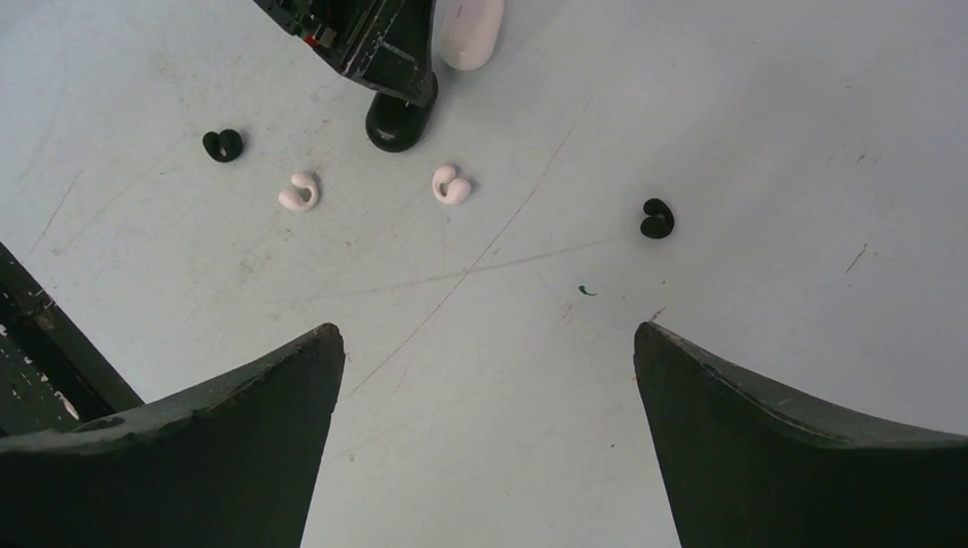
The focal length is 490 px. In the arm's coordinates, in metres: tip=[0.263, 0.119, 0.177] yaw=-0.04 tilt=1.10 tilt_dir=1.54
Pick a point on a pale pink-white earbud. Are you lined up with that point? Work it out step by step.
Pale pink-white earbud: pixel (293, 202)
Where the gripper would land if it went straight down: (497, 359)
Offset right in the picture: about -0.135 m
Offset up in the picture: about 0.105 m
Picture right, in the arm's axes = (cos(yaw), sin(yaw)) = (cos(-0.04), sin(-0.04)) = (0.999, -0.040)
Picture up, in the arm's axes = (-sin(yaw), cos(yaw)) = (0.040, 0.999)
Move = offset right * picture right + offset up * picture up = -0.135 * (0.999, -0.040) + 0.105 * (0.040, 0.999) = (-0.131, 0.110) m
Goal = tip + move = (0.263, 0.119) + (-0.131, 0.110) = (0.132, 0.229) m
Length of the move = sqrt((-0.131)^2 + 0.110^2) = 0.171 m
Lined up (within 0.02 m)? 0.171 >= 0.02, so no
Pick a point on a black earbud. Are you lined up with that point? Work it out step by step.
Black earbud: pixel (656, 227)
Where the gripper would land if it went straight down: (497, 359)
Offset right in the picture: about 0.105 m
Offset up in the picture: about 0.083 m
Picture right, in the arm's axes = (cos(yaw), sin(yaw)) = (cos(-0.04), sin(-0.04)) = (0.999, -0.040)
Picture up, in the arm's axes = (-sin(yaw), cos(yaw)) = (0.040, 0.999)
Move = offset right * picture right + offset up * picture up = 0.105 * (0.999, -0.040) + 0.083 * (0.040, 0.999) = (0.108, 0.079) m
Goal = tip + move = (0.263, 0.119) + (0.108, 0.079) = (0.371, 0.198) m
Length of the move = sqrt(0.108^2 + 0.079^2) = 0.134 m
Lined up (within 0.02 m)? 0.134 >= 0.02, so no
